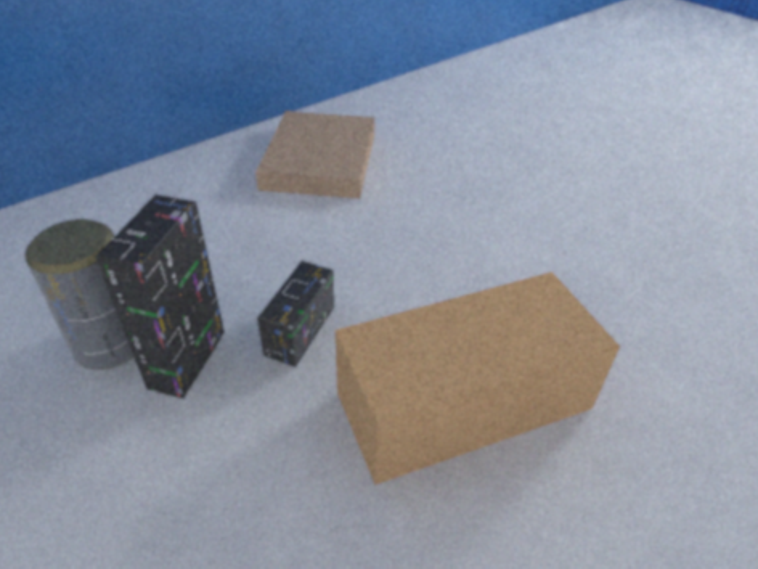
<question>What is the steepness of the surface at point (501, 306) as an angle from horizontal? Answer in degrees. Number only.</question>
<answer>0</answer>
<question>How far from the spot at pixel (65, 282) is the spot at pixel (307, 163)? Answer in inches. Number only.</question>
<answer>13.7</answer>
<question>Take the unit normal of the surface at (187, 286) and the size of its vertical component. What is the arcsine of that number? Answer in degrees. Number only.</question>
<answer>0</answer>
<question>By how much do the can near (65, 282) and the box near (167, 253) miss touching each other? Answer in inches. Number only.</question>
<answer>1.0</answer>
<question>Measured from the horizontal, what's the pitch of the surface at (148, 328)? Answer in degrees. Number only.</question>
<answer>90</answer>
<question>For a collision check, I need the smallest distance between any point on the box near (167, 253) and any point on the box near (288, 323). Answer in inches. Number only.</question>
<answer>1.8</answer>
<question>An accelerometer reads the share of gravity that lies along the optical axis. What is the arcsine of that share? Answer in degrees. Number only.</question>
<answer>43</answer>
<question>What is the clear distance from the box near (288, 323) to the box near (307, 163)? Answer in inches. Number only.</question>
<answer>7.0</answer>
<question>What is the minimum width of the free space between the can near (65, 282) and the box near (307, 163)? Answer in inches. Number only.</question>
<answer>9.2</answer>
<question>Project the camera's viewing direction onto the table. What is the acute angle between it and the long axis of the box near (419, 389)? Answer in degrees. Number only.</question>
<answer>67</answer>
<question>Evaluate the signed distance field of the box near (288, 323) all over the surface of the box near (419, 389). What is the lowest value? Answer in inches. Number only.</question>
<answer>1.8</answer>
